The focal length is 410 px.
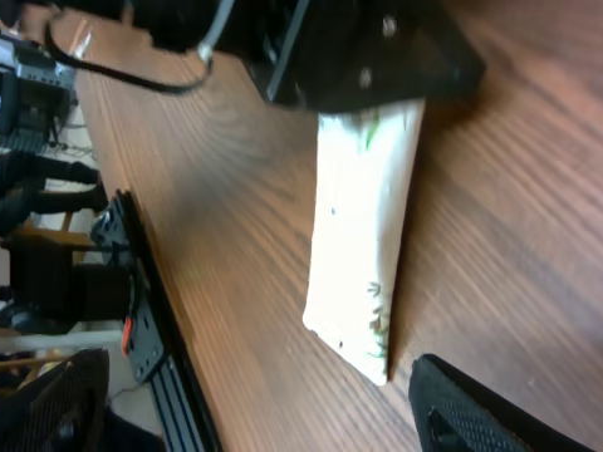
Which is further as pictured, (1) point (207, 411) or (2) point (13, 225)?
(2) point (13, 225)

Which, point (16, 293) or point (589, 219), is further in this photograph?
point (16, 293)

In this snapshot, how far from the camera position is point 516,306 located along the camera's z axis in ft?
0.705

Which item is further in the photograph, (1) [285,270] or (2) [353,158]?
(1) [285,270]

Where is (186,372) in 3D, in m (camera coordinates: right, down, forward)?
(-0.116, 0.147, 0.398)

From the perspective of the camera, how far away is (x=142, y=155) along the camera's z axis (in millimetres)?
524

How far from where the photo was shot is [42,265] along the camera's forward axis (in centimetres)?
36.9

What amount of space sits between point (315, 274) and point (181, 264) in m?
0.206

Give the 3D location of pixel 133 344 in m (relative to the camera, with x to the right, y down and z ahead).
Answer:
(-0.186, 0.132, 0.434)

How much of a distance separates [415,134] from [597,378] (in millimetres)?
137

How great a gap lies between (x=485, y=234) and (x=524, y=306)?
4.1 centimetres

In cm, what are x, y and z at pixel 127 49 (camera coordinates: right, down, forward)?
(-27.1, -27.6, 60.6)

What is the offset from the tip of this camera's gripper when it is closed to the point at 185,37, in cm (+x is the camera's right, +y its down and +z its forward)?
(-3.7, -11.1, 6.6)

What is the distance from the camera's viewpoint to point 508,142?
0.226 metres

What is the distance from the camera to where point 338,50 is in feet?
0.515

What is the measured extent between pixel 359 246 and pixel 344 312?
0.047 metres

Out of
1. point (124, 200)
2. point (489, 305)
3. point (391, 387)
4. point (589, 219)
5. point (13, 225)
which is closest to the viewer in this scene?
point (589, 219)

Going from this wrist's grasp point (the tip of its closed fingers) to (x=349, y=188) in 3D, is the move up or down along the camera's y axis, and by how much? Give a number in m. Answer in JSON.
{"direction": "up", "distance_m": 0.055}

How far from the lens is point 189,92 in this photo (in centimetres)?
45.5

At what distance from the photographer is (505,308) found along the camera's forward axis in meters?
0.218

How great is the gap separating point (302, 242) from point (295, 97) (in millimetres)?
169

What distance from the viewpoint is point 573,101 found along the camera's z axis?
0.685 feet

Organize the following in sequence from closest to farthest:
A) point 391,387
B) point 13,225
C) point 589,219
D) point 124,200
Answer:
point 589,219 < point 391,387 < point 124,200 < point 13,225

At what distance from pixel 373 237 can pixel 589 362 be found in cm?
11.1

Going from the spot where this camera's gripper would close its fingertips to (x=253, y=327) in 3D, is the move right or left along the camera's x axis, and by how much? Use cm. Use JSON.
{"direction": "left", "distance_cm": 3.1}

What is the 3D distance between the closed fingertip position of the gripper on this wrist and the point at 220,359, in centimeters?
29.4

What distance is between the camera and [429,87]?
0.625 feet
